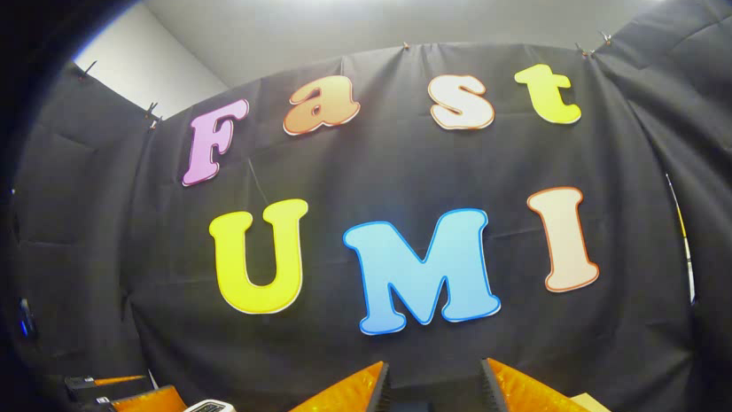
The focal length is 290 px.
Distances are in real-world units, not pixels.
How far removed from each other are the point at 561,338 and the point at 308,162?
83.7cm

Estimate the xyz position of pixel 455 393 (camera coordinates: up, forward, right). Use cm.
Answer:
(-51.6, 52.2, 19.7)

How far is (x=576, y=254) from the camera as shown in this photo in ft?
1.823

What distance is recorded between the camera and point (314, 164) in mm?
740

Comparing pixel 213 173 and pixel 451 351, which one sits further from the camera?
pixel 213 173

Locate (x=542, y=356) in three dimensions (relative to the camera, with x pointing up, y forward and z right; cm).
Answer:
(-41.7, 50.4, 42.3)

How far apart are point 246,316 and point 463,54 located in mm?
1107

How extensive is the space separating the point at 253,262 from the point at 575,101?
3.613 feet

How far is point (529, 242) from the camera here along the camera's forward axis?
0.596 metres

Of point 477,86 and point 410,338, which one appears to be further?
point 477,86

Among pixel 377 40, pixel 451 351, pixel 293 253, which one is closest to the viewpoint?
pixel 451 351

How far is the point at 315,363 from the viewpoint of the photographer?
0.607 m

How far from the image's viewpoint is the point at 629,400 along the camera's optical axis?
331mm

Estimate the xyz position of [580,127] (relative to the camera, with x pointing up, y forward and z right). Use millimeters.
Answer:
(304, 649, 614)

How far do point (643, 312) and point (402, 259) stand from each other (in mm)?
695

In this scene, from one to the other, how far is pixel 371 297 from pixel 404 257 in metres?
0.131

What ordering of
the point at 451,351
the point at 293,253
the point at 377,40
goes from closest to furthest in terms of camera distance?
the point at 451,351
the point at 293,253
the point at 377,40

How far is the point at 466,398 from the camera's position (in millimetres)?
513

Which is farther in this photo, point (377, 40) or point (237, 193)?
point (377, 40)

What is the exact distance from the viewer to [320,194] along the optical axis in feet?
2.343

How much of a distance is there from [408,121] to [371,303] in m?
0.536

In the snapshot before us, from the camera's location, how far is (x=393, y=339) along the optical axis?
592 millimetres

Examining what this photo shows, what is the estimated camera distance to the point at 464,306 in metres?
0.584
